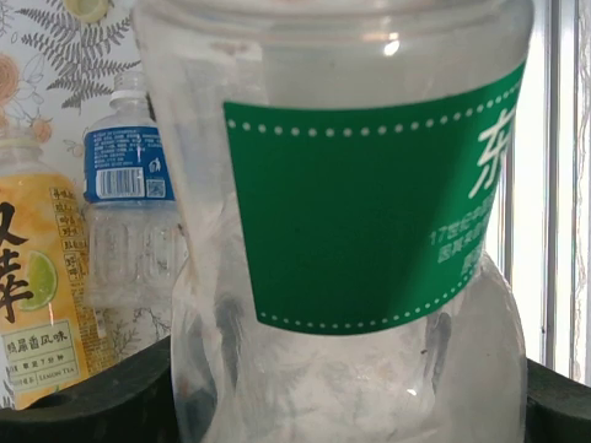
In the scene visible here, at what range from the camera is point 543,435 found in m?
0.064

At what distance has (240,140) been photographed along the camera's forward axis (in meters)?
0.063

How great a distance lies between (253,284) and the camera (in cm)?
7.4

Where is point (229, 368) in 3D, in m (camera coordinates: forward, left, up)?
(0.081, 0.011, -0.025)

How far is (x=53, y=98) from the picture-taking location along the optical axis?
39.0cm

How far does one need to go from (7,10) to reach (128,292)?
0.243 m

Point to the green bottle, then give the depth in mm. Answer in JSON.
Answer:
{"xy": [359, 264], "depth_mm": 69}

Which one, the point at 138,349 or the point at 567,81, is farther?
the point at 138,349

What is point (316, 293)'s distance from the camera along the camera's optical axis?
72 millimetres

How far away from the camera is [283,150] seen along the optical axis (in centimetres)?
6.1

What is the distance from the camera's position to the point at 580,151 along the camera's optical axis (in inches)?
12.54

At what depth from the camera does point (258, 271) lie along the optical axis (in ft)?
0.239

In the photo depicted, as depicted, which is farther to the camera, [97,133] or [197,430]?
[97,133]

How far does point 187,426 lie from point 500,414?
0.179 ft

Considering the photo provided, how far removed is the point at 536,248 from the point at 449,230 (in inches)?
11.34

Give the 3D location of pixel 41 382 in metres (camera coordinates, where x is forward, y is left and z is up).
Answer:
(0.307, 0.160, -0.102)

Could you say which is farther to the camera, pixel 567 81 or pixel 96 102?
pixel 96 102

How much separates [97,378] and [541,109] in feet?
1.093
